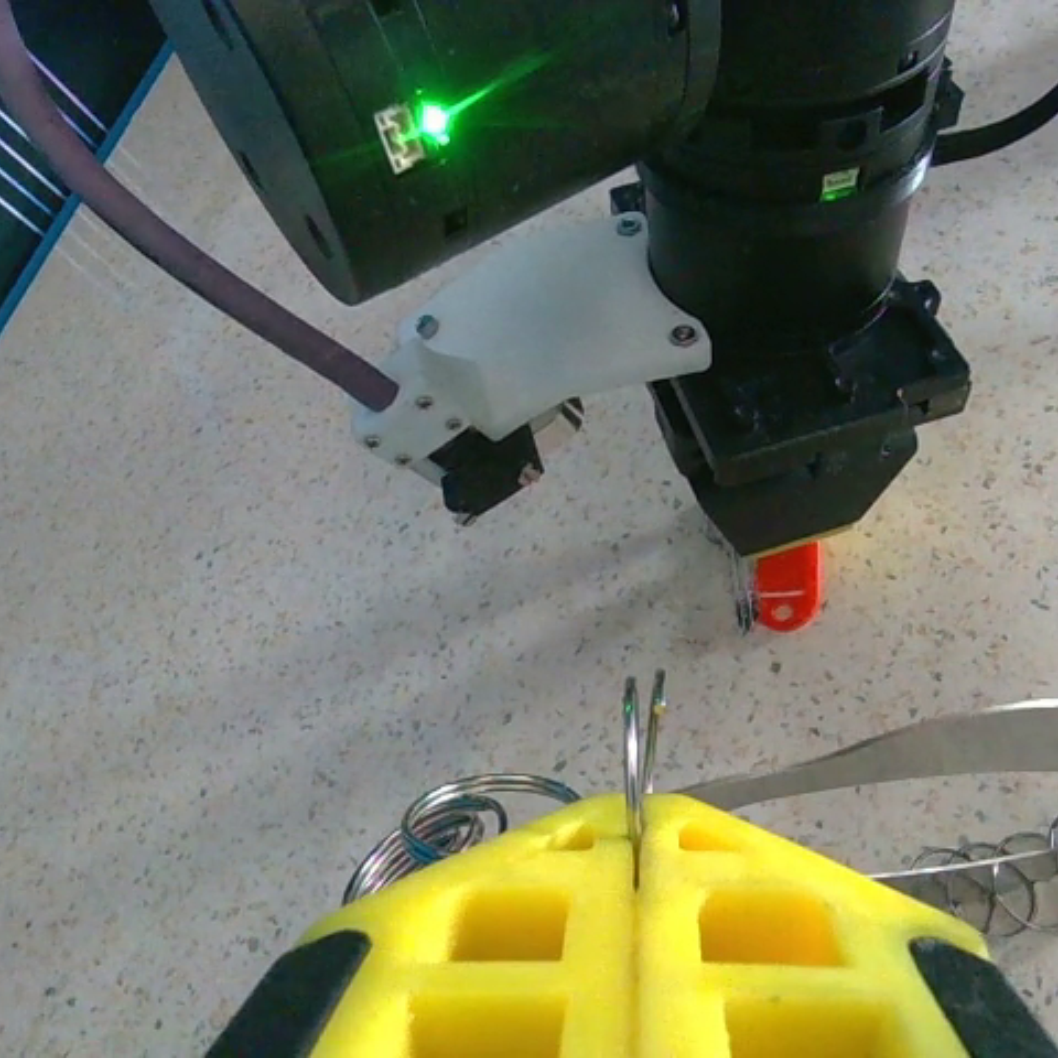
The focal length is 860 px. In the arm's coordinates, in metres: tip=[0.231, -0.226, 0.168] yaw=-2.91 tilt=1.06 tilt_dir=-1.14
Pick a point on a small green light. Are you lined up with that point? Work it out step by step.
Small green light: at (428, 122)
Going straight down, the gripper lands at: (848, 963)
Gap right in the image: about -0.010 m
Gap up in the image: about 0.073 m
Image right, in the arm's axes = (cos(yaw), sin(yaw)) = (cos(-2.91), sin(-2.91)) = (-0.973, -0.230)
Image up, in the arm's axes = (-sin(yaw), cos(yaw)) = (0.230, -0.973)
Move = gap right * image right + gap up * image up = -0.010 * (-0.973, -0.230) + 0.073 * (0.230, -0.973) = (0.027, -0.069) m
New position = tip + move = (0.231, -0.226) + (0.027, -0.069) = (0.258, -0.295) m
Distance to move = sqrt(0.027^2 + (-0.069)^2) = 0.074 m
Lined up (within 0.02 m)? 0.074 >= 0.02, so no
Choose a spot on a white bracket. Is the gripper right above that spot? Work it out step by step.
White bracket: at (547, 331)
Going straight down, the gripper lands at: (848, 963)
Gap right in the image: about -0.030 m
Gap up in the image: about 0.109 m
Image right, in the arm's axes = (cos(yaw), sin(yaw)) = (cos(-2.91), sin(-2.91)) = (-0.973, -0.230)
Image up, in the arm's axes = (-sin(yaw), cos(yaw)) = (0.230, -0.973)
Move = gap right * image right + gap up * image up = -0.030 * (-0.973, -0.230) + 0.109 * (0.230, -0.973) = (0.054, -0.099) m
New position = tip + move = (0.231, -0.226) + (0.054, -0.099) = (0.285, -0.325) m
Distance to move = sqrt(0.054^2 + (-0.099)^2) = 0.113 m
Lined up (within 0.02 m)? 0.113 >= 0.02, so no
